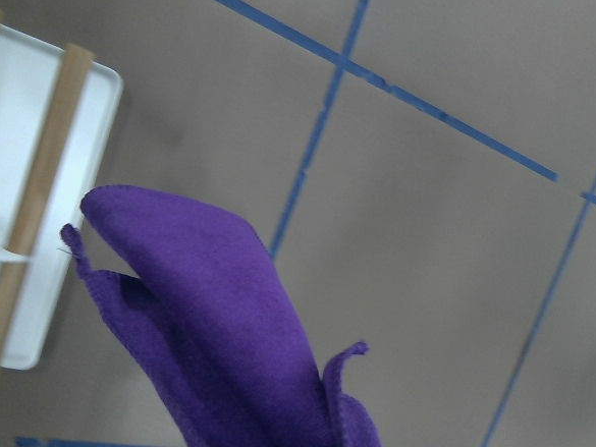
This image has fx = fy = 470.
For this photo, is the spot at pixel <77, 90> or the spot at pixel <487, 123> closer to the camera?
the spot at pixel <77, 90>

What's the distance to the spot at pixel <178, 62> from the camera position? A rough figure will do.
approx. 0.38 m

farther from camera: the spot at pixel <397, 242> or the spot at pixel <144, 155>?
the spot at pixel <397, 242>

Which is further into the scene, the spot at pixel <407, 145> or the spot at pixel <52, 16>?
the spot at pixel <407, 145>

